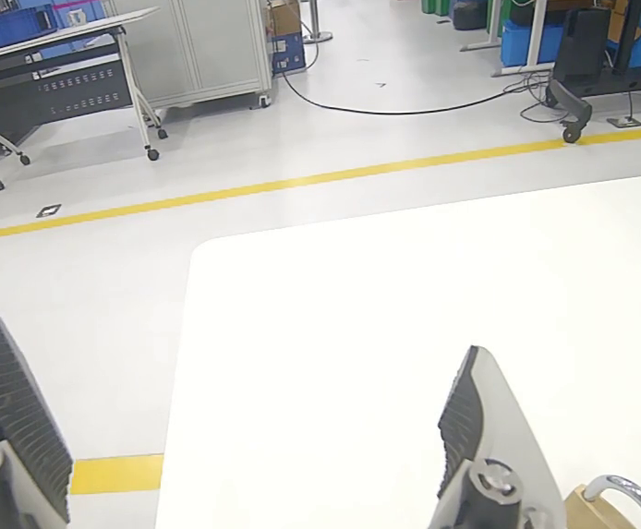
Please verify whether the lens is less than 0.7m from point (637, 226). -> yep
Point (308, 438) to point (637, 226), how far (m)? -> 0.395
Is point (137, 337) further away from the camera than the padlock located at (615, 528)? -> yep
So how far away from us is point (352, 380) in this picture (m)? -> 0.348
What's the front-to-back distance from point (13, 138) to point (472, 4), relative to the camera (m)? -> 0.981
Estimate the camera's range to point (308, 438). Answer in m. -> 0.309
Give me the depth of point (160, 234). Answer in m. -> 1.965
